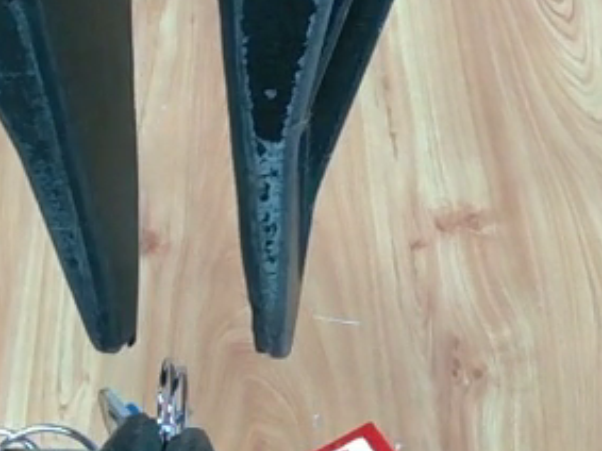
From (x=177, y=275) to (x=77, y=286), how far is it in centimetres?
32.3

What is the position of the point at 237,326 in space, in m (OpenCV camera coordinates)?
(-0.032, 0.051, 0.450)

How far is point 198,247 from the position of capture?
475 millimetres

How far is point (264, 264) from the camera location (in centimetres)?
13.9

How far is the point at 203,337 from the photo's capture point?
0.44 metres

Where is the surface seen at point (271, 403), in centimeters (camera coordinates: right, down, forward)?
(-1.5, 8.5, 42.8)

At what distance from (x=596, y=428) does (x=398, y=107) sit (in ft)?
0.70

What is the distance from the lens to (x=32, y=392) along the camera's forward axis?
413 mm

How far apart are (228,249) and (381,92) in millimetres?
148

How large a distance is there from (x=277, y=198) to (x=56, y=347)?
323 mm

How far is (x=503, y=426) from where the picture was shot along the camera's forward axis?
0.44m

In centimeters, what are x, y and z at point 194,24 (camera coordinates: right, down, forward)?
(-6.7, -12.1, 57.2)

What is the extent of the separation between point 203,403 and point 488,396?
0.454 ft

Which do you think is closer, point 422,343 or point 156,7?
point 422,343

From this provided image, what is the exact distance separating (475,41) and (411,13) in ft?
0.14

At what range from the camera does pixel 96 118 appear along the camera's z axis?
0.14 metres

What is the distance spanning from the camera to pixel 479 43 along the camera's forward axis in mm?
595

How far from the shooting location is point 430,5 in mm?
610

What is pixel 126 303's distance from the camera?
0.15 meters
